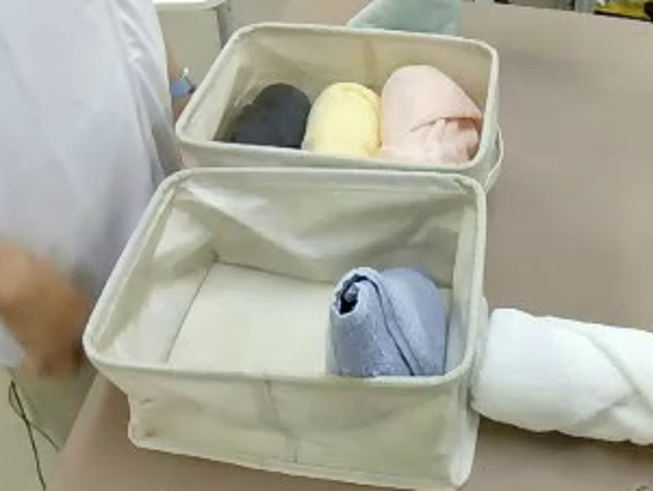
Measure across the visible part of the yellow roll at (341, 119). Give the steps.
True span ≈ 7.3 cm
Opposite edges: (309, 119), (380, 119)
Span in pixels = 380 - 309 = 71 px
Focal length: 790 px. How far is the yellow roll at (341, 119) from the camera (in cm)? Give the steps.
Distance = focal length · true span / span in pixels = 790 · 7.3 / 71 = 81.2 cm
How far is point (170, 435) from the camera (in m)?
0.606
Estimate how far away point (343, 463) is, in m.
0.582
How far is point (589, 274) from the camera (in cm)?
74.6
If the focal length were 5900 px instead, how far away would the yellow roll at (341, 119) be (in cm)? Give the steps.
Distance = focal length · true span / span in pixels = 5900 · 7.3 / 71 = 606.6 cm
